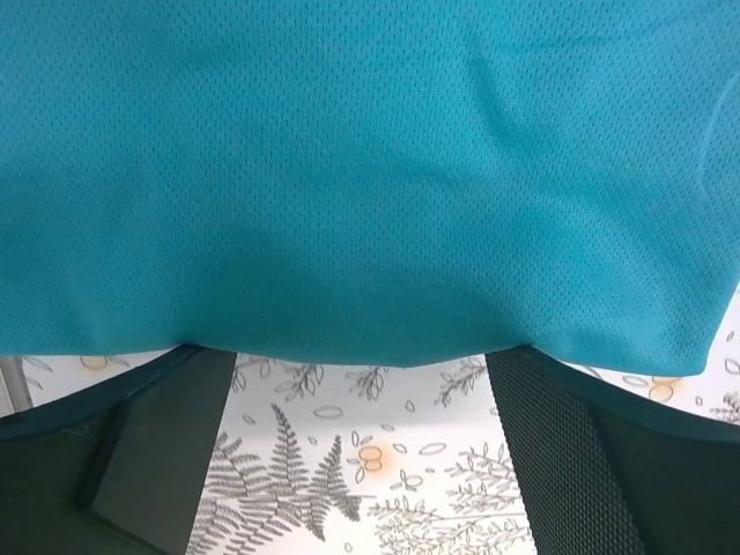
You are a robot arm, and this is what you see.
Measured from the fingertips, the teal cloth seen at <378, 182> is 5cm away.
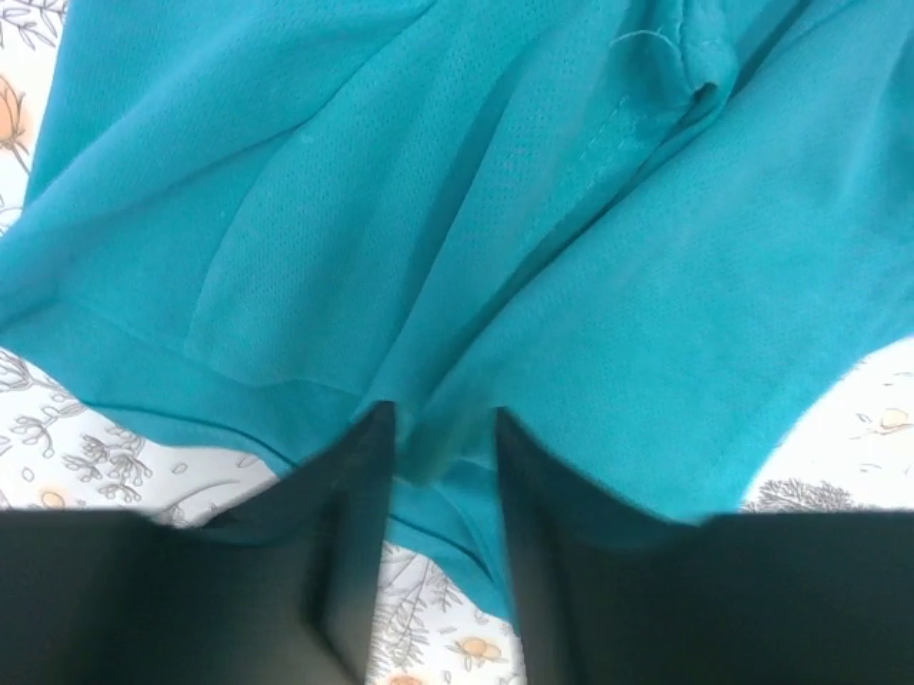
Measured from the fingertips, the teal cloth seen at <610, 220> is 7cm away.
